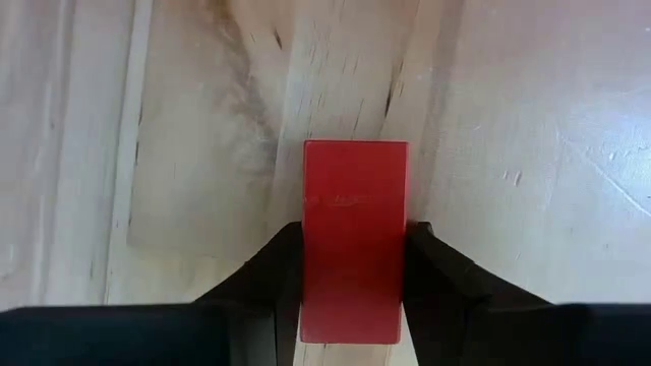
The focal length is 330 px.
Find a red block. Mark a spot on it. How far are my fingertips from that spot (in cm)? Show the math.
Where the fingertips would meet: at (355, 239), depth ≈ 10.9 cm
Red block: at (354, 236), depth ≈ 9.0 cm
Ahead = object depth − fingertip depth = 9.0 − 10.9 = -1.9 cm
Right of the fingertips ≈ -0.2 cm
Down from the fingertips ≈ -0.4 cm
Total distance = √(ahead² + right² + down²) = √((-1.9)² + (-0.2)² + (-0.4)²) = 2.0 cm
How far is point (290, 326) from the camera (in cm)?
6.6
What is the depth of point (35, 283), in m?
0.10
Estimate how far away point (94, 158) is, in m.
0.10
